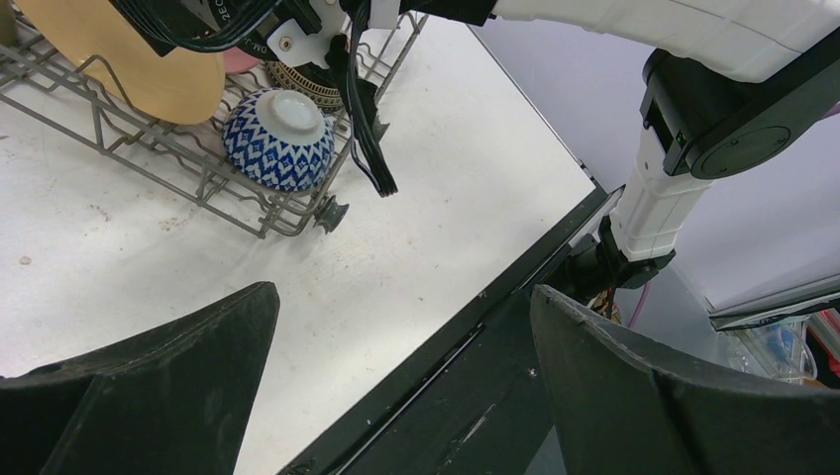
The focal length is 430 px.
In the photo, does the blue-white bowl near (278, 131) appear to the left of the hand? Yes.
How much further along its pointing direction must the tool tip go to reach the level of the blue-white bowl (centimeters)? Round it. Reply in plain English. Around 26 cm to go.
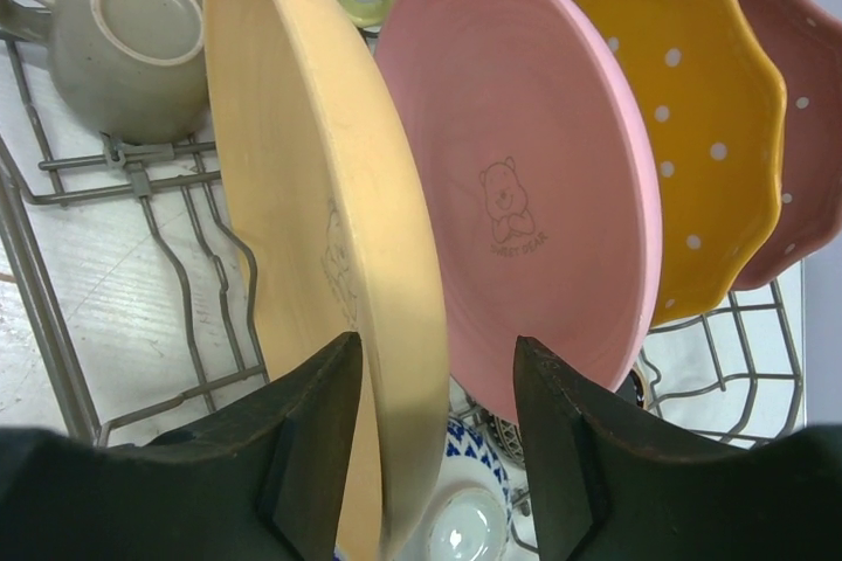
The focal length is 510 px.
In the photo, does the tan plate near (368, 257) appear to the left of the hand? Yes.
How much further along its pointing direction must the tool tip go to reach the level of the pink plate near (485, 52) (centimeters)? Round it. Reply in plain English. Around 11 cm to go.
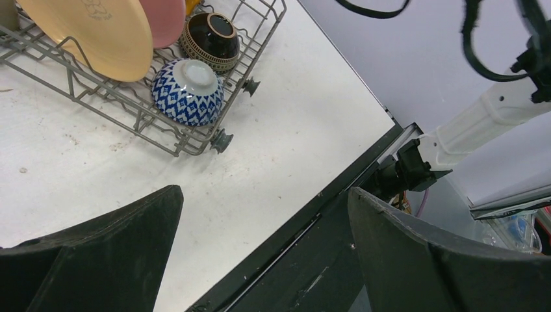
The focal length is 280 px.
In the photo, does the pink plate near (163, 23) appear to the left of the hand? Yes.
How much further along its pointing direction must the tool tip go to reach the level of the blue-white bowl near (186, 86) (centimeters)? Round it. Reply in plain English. Around 26 cm to go.
